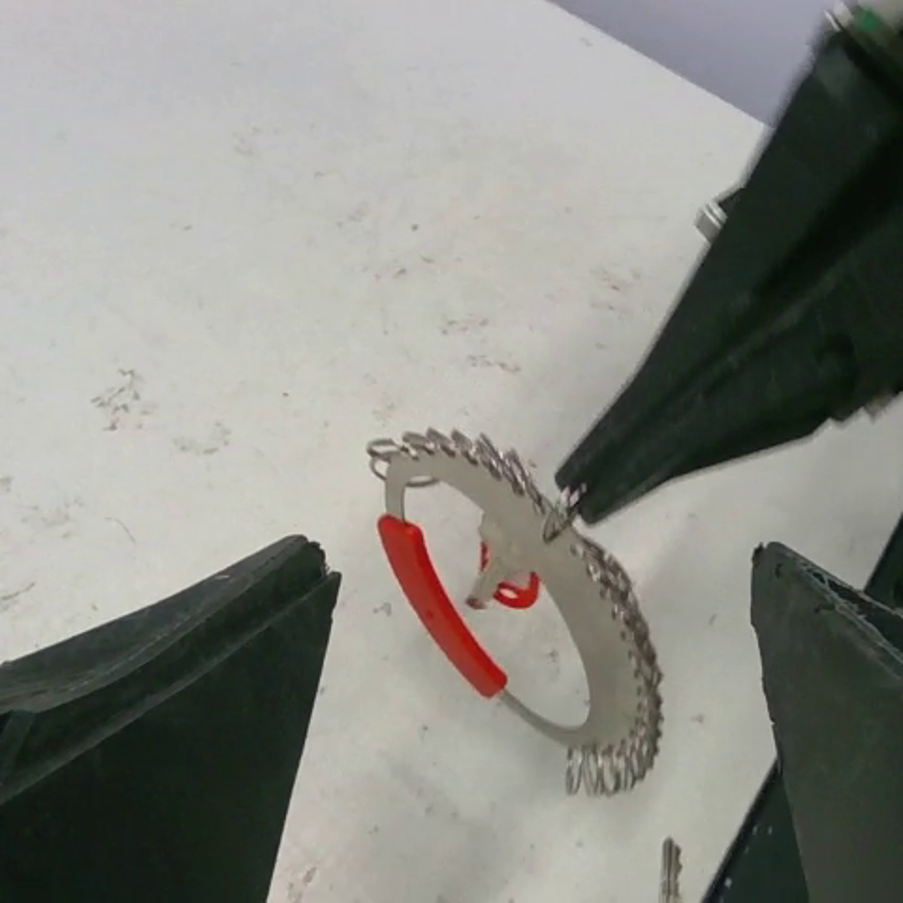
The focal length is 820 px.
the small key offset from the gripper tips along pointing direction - 0.007 m
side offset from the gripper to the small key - right by 0.049 m
